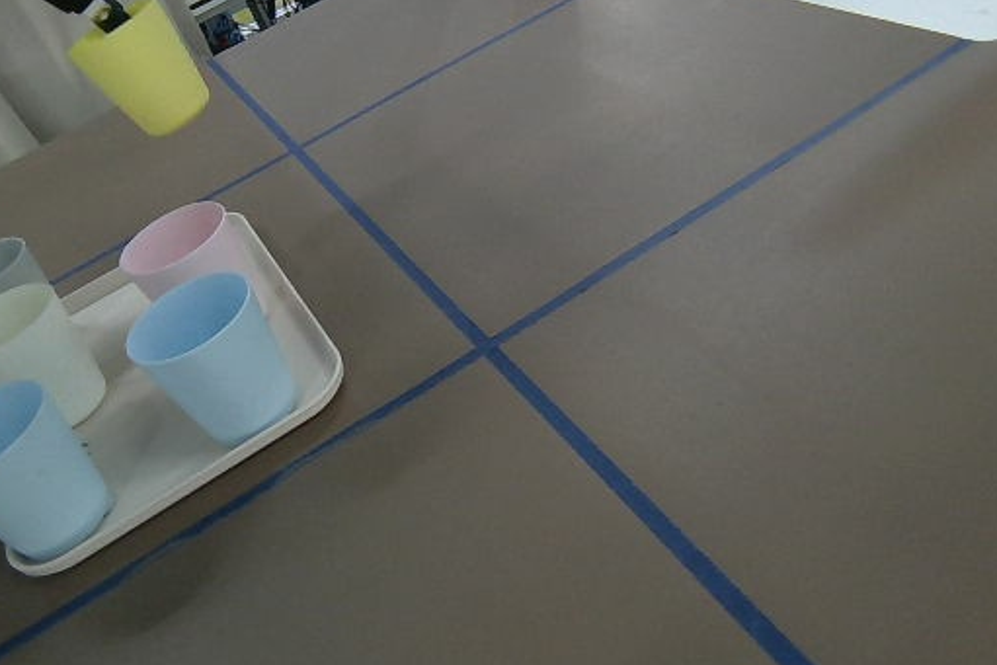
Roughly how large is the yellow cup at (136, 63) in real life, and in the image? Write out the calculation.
Physical size ≈ 8.3 cm
Opposite edges: (114, 29), (177, 128)
Size in the image = √((177 - 114)² + (128 - 29)²) = 117 px
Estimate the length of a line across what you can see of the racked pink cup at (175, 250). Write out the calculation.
Physical size ≈ 7.9 cm
Opposite edges: (119, 262), (239, 238)
Size in the image = √((239 - 119)² + (262 - 238)²) = 122 px
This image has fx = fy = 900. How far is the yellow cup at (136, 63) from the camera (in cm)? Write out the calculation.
Depth = focal length × physical size / size in the image = 900 × 8.3 / 117 = 63.8 cm
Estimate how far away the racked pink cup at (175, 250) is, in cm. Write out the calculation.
Depth = focal length × physical size / size in the image = 900 × 7.9 / 122 = 58.3 cm
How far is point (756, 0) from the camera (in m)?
0.770
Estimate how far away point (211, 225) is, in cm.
61.4
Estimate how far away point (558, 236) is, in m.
0.599
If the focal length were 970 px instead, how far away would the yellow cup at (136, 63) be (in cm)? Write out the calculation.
Depth = focal length × physical size / size in the image = 970 × 8.3 / 117 = 68.8 cm
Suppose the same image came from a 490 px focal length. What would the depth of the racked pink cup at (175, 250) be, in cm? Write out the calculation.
Depth = focal length × physical size / size in the image = 490 × 7.9 / 122 = 31.7 cm
